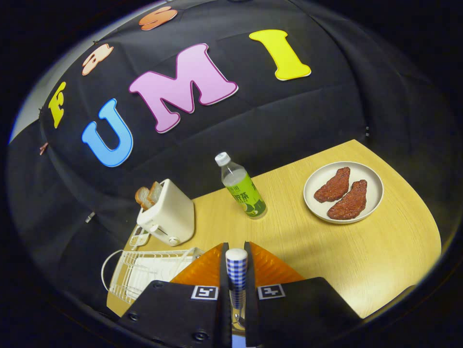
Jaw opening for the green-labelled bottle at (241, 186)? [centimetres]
Around 5.5 centimetres

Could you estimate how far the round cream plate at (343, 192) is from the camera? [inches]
Around 12.0 inches

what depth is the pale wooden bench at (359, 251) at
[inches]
Around 7.7 inches

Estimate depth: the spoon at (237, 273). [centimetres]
Around 8.1 centimetres

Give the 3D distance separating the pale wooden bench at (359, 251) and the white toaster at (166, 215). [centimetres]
Around 45.0 centimetres

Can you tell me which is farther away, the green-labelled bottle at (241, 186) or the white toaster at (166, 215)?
The white toaster

